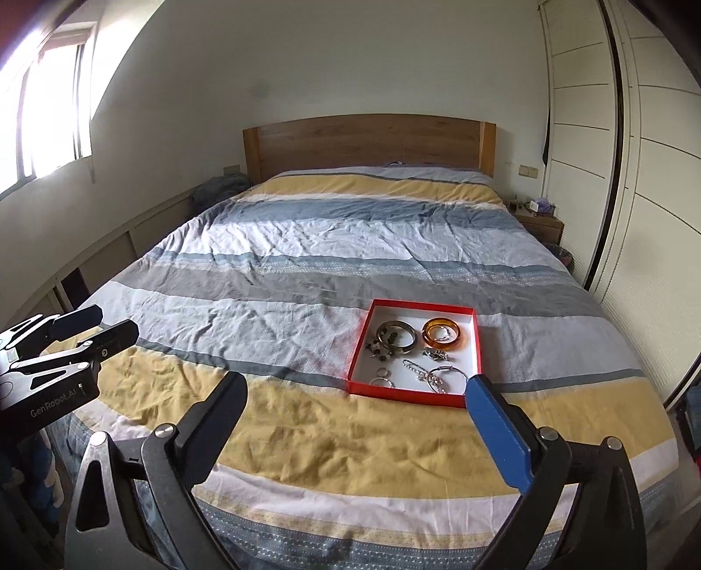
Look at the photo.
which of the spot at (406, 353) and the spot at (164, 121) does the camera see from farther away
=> The spot at (164, 121).
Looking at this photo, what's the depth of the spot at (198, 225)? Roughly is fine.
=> 1.1 metres.
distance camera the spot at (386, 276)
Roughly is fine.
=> 0.7 metres.
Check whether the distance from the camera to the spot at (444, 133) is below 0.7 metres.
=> No.
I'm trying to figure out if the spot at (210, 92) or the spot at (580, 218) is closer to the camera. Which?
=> The spot at (580, 218).
